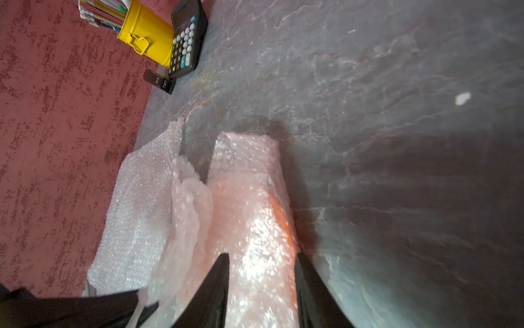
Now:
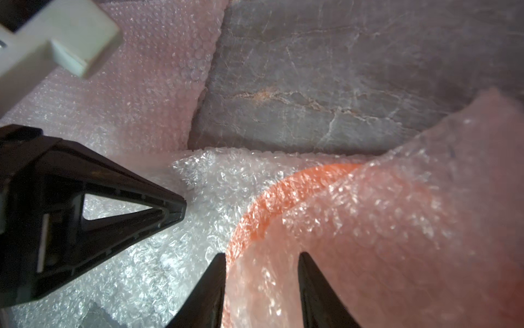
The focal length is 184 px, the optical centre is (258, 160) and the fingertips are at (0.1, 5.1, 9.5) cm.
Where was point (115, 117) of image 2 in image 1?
[146, 206]
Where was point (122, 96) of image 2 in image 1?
[148, 193]
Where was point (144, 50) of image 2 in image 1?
[152, 164]
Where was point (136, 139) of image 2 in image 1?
[155, 213]
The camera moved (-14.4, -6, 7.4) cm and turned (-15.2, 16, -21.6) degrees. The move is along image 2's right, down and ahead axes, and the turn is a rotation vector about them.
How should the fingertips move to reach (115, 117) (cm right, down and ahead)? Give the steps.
In image 1: (146, 206)
Lens distortion: small
Corrected for the turn = (146, 206) rotated by (15.2, -16, 21.6) degrees = (57, 95)
Parallax in x = 57 - 115 = -58 px
Pixels from centre = 57 - 258 = -201 px
Depth = (focal length · move right - pixels from centre · move ahead) / parallax = (184 · (-14.4) - (-201) · 7.4) / (-58) = (-2649.6 - (-1487.4)) / (-58) = -1162.2 / (-58) = 20.0 cm
Right of the camera ≈ -15.6 cm
Down from the camera ≈ -4.3 cm
Offset = (right, down, depth) - fingertips = (-15.6, -4.3, 20.0) - (0.1, 5.1, 9.5) = (-15.7, -9.4, 10.5) cm
Between the fingers? no
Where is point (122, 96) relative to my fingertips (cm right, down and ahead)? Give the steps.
In image 1: (148, 193)
Lens distortion: small
Corrected for the turn = (148, 193) rotated by (15.2, -16, 21.6) degrees = (63, 80)
Parallax in x = 63 - 122 = -59 px
Pixels from centre = 63 - 258 = -195 px
Depth = (focal length · move right - pixels from centre · move ahead) / parallax = (184 · (-14.4) - (-195) · 7.4) / (-59) = (-2649.6 - (-1443)) / (-59) = -1206.6 / (-59) = 20.5 cm
Right of the camera ≈ -15.2 cm
Down from the camera ≈ -6.7 cm
Offset = (right, down, depth) - fingertips = (-15.2, -6.7, 20.5) - (0.1, 5.1, 9.5) = (-15.3, -11.8, 11.0) cm
Between the fingers? no
